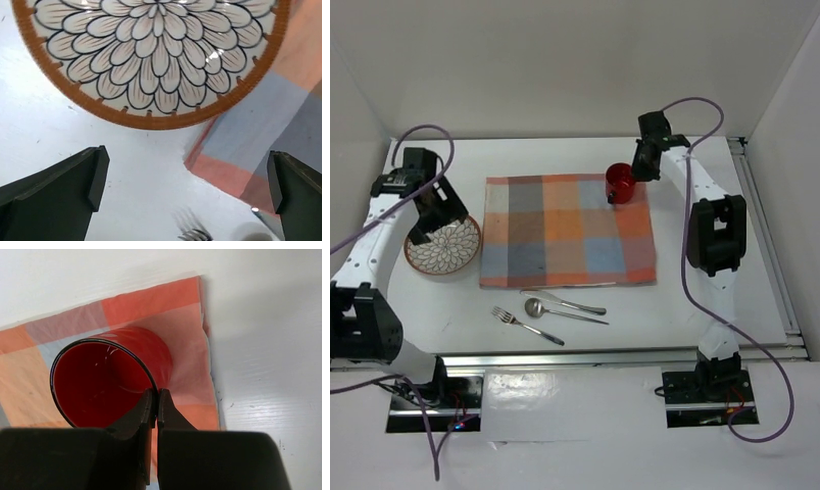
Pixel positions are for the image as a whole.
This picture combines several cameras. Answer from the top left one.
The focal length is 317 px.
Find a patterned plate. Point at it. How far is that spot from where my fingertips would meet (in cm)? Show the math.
Where the fingertips would meet: at (185, 156), depth ~ 14.9 cm
Patterned plate: at (154, 15), depth ~ 26.1 cm
Ahead = object depth - fingertip depth = 26.1 - 14.9 = 11.2 cm
Right of the fingertips ~ -3.0 cm
Down from the fingertips ~ -10.4 cm
Total distance = sqrt(ahead**2 + right**2 + down**2) = sqrt(11.2**2 + (-3.0)**2 + (-10.4)**2) = 15.6 cm
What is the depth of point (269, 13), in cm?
25.2
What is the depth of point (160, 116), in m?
0.272
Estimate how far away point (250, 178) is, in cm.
33.7
